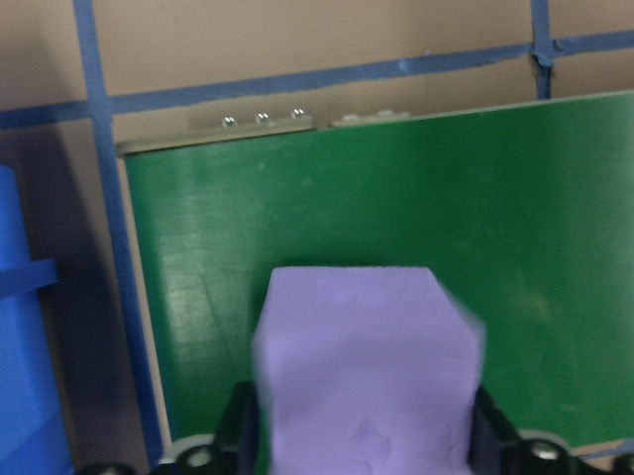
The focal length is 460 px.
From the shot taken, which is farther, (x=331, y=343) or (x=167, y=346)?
(x=167, y=346)

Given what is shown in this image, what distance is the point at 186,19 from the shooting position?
0.800 ft

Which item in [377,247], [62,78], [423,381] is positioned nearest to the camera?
[423,381]

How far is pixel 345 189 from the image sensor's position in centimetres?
18.2

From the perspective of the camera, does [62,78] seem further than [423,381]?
Yes

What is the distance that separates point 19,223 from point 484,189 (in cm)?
23.1

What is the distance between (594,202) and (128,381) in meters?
0.25

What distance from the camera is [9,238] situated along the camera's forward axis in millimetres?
229

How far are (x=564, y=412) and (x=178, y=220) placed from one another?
0.584ft

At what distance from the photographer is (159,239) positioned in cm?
18.3

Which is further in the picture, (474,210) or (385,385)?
(474,210)

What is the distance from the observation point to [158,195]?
0.18m

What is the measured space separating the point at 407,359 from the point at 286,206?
0.259 feet

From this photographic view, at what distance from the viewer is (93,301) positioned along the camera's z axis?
254mm

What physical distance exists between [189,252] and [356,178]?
7.3 cm

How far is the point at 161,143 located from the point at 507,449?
15.7cm

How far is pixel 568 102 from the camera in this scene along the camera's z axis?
18.5 centimetres

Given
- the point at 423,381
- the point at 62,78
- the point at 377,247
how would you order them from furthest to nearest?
the point at 62,78 > the point at 377,247 > the point at 423,381

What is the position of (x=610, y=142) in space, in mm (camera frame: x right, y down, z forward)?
(119, -40, 188)

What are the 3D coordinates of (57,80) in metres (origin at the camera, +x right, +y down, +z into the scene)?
(-0.141, -0.084, 0.245)

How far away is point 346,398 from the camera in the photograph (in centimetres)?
13.6

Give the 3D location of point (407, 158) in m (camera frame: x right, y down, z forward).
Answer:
(0.035, -0.032, 0.183)

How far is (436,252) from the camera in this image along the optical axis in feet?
0.61
